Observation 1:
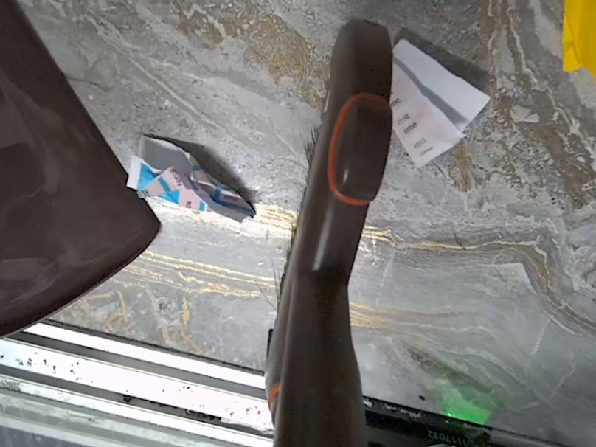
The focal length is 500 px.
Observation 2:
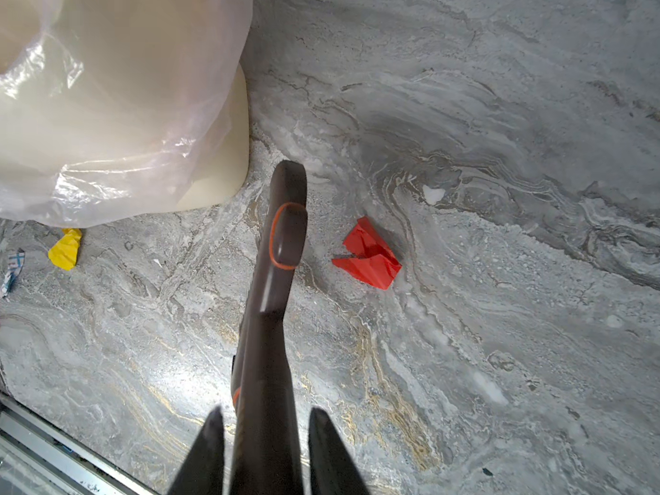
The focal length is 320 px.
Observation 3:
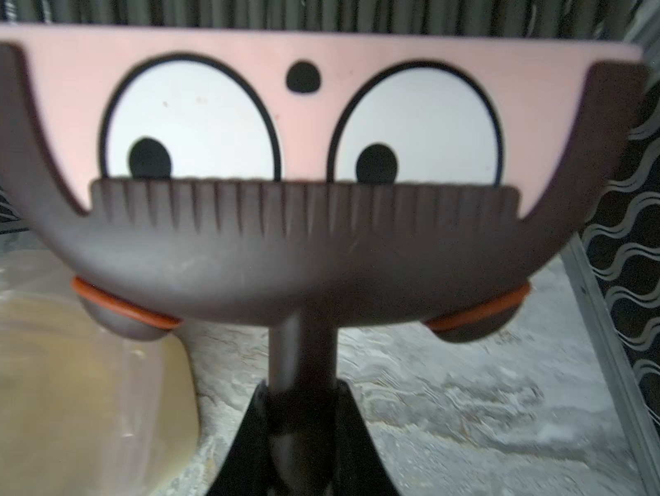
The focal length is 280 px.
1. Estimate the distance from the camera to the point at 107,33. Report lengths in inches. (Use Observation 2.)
5.1
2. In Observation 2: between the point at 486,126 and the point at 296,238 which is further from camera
point at 486,126
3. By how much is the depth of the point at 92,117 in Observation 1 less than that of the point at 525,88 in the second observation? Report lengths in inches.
2.8
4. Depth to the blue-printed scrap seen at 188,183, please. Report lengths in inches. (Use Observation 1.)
11.7
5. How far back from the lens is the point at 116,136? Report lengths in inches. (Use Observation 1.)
11.5
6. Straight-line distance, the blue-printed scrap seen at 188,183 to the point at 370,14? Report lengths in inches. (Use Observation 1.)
5.4
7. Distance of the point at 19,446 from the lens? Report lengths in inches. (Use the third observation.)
6.0
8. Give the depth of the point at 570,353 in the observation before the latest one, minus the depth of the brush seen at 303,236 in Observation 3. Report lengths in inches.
10.7
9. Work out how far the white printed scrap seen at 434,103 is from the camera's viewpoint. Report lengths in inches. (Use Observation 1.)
10.0
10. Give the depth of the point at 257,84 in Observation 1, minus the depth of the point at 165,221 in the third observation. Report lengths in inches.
8.5
